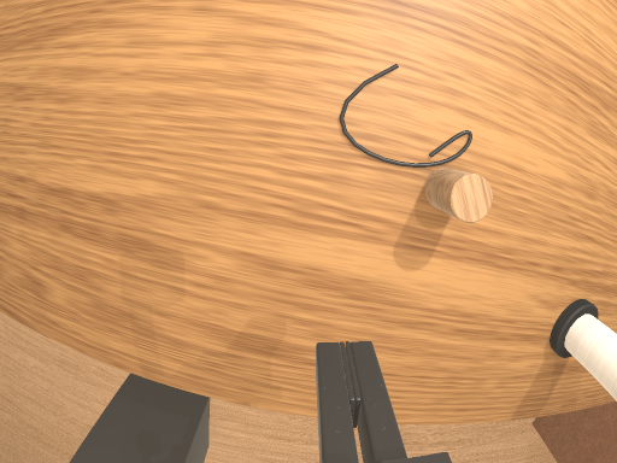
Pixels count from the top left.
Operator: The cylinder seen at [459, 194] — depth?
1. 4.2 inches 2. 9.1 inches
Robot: 2
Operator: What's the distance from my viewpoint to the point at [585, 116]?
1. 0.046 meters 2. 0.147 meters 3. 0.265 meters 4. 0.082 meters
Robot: 3
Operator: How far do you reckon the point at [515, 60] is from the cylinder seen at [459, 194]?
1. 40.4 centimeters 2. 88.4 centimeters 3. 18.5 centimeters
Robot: 3
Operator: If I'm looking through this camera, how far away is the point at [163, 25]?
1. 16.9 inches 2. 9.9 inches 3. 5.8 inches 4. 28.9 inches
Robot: 2
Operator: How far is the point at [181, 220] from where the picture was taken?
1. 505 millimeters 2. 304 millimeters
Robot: 2
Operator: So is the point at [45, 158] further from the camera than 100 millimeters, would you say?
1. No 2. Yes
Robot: 2
